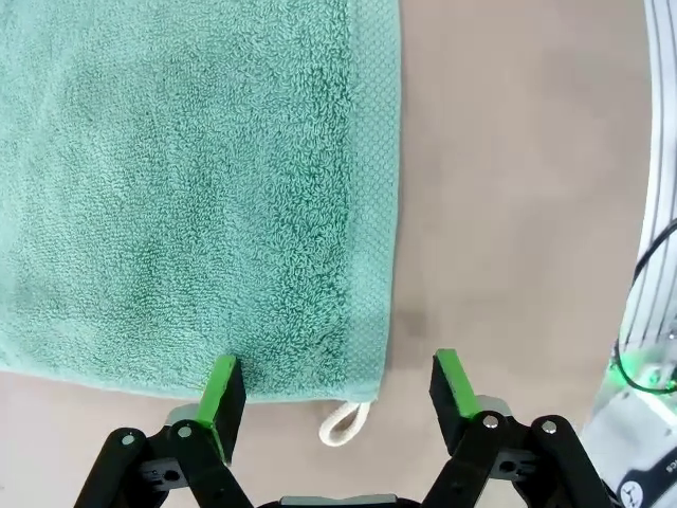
Q: Find out if pixel x=474, y=447 is farther than 4 cm from the camera
True or false?
A: True
Q: How far is pixel x=418, y=97 from where the picture was taken?
A: Seen from the camera, pixel x=418, y=97 lies at a depth of 12.6 cm.
Q: Looking at this photo, what's the depth of pixel x=522, y=159?
A: Seen from the camera, pixel x=522, y=159 lies at a depth of 13.4 cm.
Q: Can you tell me which is farther away, pixel x=452, y=472 or pixel x=620, y=213?
A: For pixel x=452, y=472 versus pixel x=620, y=213, the deeper object is pixel x=620, y=213.
Q: Check: pixel x=441, y=264 nearer than 8 cm to camera? True or false?
A: False
Q: Depth to pixel x=274, y=318, please.
A: The camera is separated from pixel x=274, y=318 by 15.3 cm.
